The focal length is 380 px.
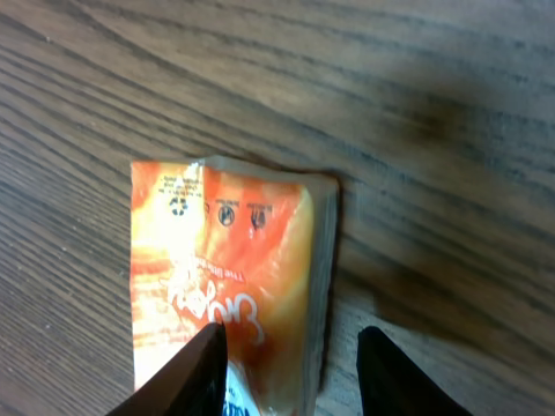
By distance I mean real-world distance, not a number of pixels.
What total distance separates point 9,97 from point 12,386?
0.128 meters

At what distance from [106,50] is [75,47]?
0.013m

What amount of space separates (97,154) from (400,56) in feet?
0.342

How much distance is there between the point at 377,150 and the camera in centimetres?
9.9

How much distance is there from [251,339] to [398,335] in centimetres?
4.2

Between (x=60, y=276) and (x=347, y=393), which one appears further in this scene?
(x=60, y=276)

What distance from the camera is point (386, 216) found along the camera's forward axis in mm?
100

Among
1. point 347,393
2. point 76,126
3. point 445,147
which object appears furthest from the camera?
point 76,126

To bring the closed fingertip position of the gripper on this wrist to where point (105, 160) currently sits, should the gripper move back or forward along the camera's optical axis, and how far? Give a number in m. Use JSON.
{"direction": "forward", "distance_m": 0.038}

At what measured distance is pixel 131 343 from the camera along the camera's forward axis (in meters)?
0.144

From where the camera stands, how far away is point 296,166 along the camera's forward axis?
108mm

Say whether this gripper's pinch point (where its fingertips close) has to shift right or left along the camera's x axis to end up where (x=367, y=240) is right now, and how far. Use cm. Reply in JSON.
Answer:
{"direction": "right", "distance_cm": 2.0}

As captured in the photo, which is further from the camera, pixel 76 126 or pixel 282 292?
pixel 76 126

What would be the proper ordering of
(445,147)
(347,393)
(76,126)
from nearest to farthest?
(445,147) → (347,393) → (76,126)

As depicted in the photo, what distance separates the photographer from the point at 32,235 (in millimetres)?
153

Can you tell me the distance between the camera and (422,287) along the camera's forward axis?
0.328 feet

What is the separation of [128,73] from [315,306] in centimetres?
9.4

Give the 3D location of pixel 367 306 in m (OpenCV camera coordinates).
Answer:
(0.026, 0.028, 0.107)

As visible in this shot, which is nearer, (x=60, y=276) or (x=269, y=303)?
(x=269, y=303)

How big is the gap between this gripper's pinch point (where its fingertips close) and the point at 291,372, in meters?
0.010

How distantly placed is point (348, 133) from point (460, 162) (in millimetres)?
30

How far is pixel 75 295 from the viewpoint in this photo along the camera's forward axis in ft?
0.492

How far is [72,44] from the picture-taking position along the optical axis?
0.130m

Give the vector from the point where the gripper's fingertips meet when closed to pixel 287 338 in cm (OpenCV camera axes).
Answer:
(-0.2, -0.1, 0.3)

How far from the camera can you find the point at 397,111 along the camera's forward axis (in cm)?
9.5

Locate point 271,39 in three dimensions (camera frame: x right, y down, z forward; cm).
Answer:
(-0.2, -4.7, 10.4)

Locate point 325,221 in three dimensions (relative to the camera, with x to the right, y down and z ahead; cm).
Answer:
(1.3, 0.3, 9.8)
